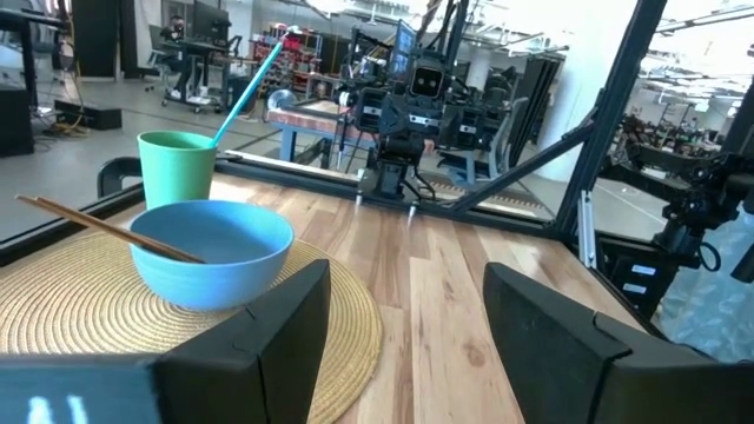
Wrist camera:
How much left-right adjustment before the fingers are lined up with the bowl at <212, 250>, in cm? Return JSON. Count right as positive. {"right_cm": -20.6}
How far must I push the gripper forward so the fingertips line up with the bowl at <212, 250>, in cm? Return JSON. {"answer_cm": 30.6}
